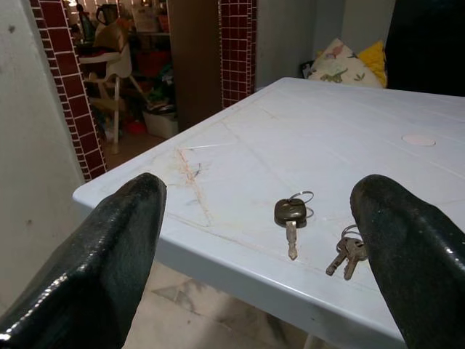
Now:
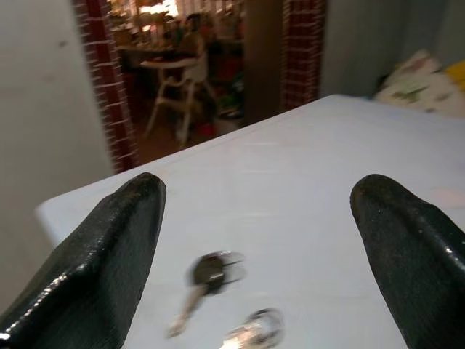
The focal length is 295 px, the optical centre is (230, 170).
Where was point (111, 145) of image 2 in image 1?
[74, 141]
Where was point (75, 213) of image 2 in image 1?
hidden
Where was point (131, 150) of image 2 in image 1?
[97, 145]
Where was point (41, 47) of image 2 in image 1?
out of view
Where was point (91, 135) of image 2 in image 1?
[51, 133]
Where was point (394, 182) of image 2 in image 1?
on the gripper
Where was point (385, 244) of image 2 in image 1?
on the gripper
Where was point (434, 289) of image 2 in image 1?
on the gripper
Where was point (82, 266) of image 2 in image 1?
on the gripper
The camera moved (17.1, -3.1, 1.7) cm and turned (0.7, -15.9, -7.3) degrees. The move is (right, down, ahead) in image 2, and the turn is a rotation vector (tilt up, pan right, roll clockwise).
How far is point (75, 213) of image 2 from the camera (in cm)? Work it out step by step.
Match in image 1: hidden, so can't triangulate
Estimated depth ~ 37.6 cm
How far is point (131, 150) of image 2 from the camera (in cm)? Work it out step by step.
Match in image 1: (97, 145)
Lens distortion: small
Corrected for the turn = (97, 145) rotated by (-0.7, 15.9, 7.3) degrees = (190, 140)
Shift in x = 190 - 131 = 59 px
Pixels from centre = 190 - 230 = -40 px
Depth = (focal length * move right - pixels from centre * move ahead) / shift = (295 * 17.1 - (-40) * 1.7) / 59 = (5044.5 - (-68)) / 59 = 5112.5 / 59 = 86.7 cm
